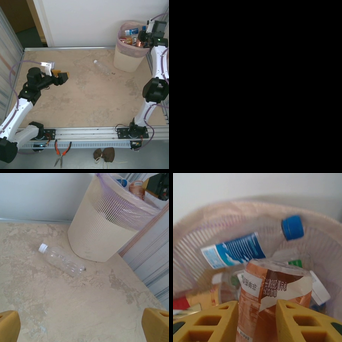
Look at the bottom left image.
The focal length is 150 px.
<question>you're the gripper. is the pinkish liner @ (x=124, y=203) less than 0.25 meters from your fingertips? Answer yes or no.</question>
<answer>no</answer>
